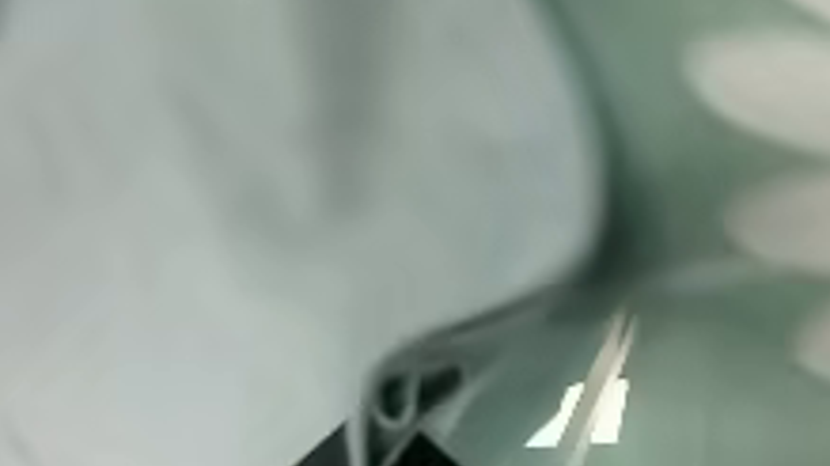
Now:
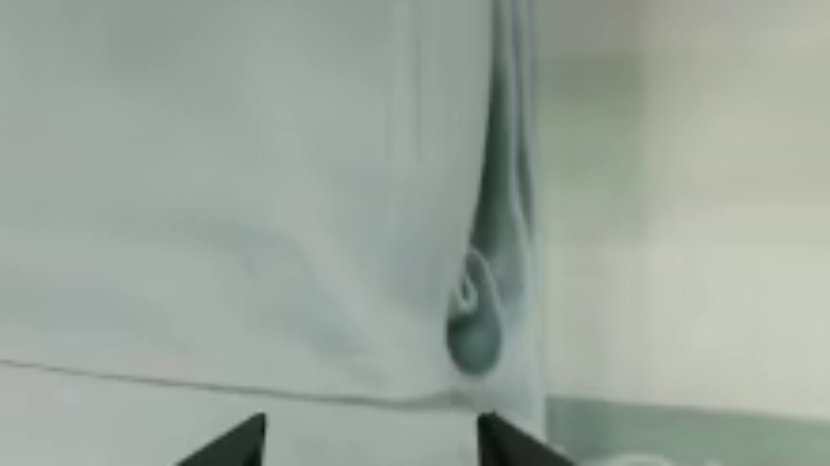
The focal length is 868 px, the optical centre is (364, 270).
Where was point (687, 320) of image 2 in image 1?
out of view
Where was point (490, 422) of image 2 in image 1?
on the gripper
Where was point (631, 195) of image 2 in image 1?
out of view
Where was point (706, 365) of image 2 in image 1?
out of view
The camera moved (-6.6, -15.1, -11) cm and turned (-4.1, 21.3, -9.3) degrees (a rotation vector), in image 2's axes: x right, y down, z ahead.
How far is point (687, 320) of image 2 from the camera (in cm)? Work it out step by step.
Match in image 1: out of view, so can't triangulate
Depth by eye ≈ 18.9 cm
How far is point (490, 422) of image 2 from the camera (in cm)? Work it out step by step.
Match in image 1: it moves with the camera, so can't triangulate
Depth by eye ≈ 19.0 cm
